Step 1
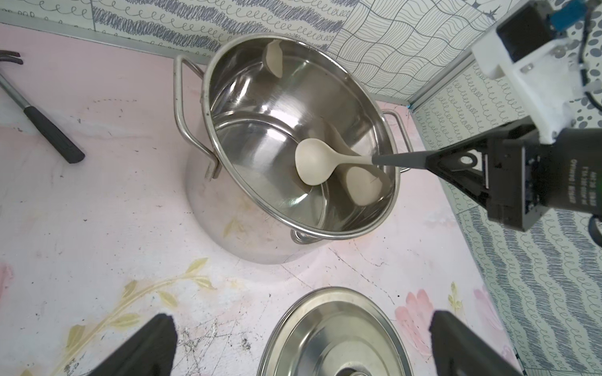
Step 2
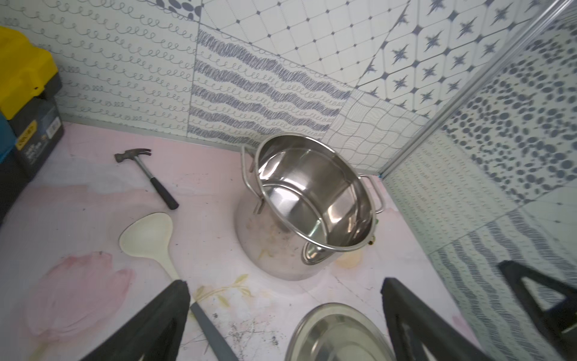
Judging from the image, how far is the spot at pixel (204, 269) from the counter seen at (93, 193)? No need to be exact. Around 242 mm.
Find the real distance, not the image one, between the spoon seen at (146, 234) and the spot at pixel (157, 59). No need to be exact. Around 333 mm.
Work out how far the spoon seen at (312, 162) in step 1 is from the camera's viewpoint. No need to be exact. Around 470 mm.
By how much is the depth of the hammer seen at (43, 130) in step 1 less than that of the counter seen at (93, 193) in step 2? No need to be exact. 54 mm.
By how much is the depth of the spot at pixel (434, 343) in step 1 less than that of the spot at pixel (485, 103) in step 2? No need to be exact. 539 mm.
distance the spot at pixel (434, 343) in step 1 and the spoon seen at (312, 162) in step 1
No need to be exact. Around 384 mm.
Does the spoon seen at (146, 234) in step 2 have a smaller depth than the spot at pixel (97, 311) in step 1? No.
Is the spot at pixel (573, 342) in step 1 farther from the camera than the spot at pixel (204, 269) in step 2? Yes.
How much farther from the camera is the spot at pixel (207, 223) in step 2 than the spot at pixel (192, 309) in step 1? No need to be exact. 94 mm.
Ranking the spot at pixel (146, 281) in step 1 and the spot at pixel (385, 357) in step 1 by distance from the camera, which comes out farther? The spot at pixel (385, 357) in step 1.
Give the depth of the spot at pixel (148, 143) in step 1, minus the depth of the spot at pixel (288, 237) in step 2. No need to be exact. 67 mm.
